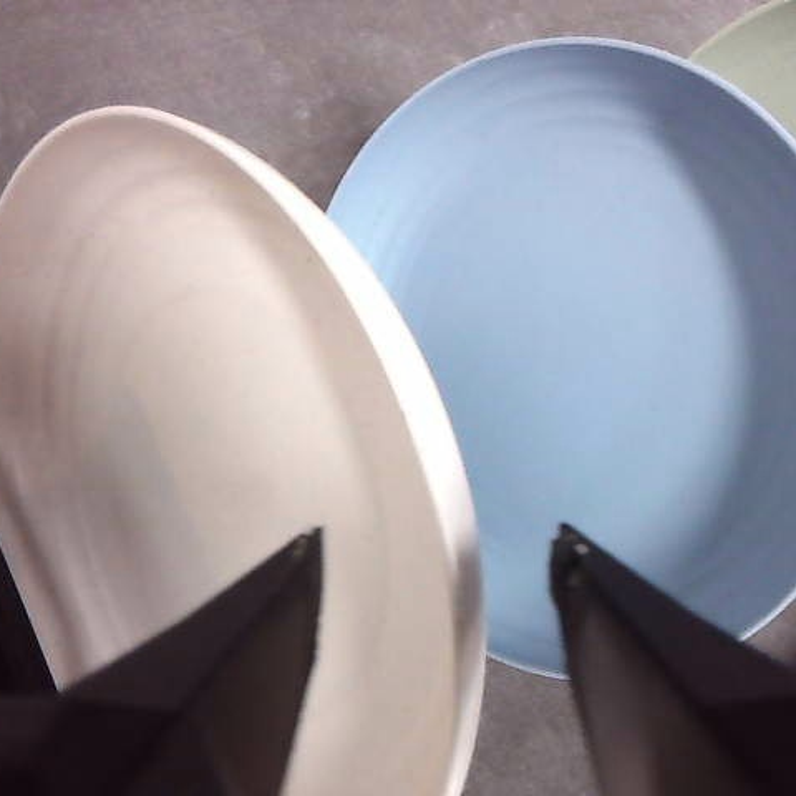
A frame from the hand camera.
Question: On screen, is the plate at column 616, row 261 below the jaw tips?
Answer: No.

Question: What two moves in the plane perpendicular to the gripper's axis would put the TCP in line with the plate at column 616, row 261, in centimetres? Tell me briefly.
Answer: It's 5.8 centimetres right and 2.8 centimetres up.

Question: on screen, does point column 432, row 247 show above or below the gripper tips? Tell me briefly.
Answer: Point column 432, row 247 appears above the gripper tips in the photo.

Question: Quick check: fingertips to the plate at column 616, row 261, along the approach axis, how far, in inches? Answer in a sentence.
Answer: Depth-wise, along the approach, the plate at column 616, row 261 lies in front of the fingers by 5.1 inches.

